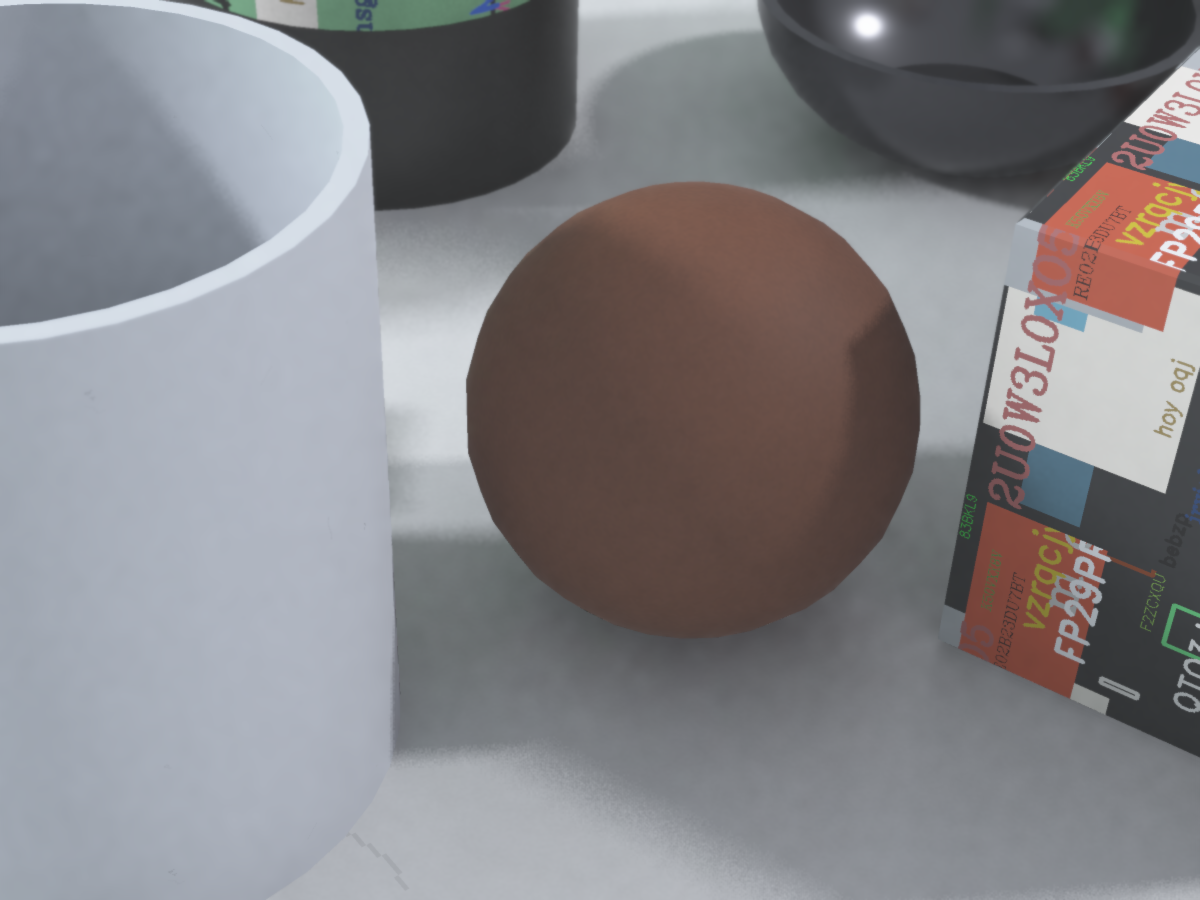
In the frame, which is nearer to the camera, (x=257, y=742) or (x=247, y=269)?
(x=247, y=269)

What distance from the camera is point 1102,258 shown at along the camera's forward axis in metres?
0.234

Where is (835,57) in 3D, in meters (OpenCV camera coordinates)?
(0.047, -0.079, 0.371)

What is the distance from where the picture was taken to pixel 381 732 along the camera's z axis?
9.98 inches

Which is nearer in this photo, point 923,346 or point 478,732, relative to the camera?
point 478,732

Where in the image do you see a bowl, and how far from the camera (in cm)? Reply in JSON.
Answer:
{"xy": [978, 53], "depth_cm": 43.7}

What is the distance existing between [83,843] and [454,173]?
194mm

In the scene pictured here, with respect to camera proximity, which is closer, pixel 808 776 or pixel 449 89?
pixel 808 776

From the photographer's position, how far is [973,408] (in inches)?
13.10

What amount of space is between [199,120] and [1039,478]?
0.408 feet

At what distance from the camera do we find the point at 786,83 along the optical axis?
1.426ft

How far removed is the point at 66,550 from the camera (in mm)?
195

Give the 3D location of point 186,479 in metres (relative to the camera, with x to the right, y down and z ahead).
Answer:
(-0.044, 0.003, 0.197)

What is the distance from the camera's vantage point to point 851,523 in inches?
9.95

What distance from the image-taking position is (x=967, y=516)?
0.268 metres

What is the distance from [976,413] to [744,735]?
0.305 feet

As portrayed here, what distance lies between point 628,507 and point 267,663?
5.3 cm

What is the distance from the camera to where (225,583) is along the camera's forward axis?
20.8 centimetres
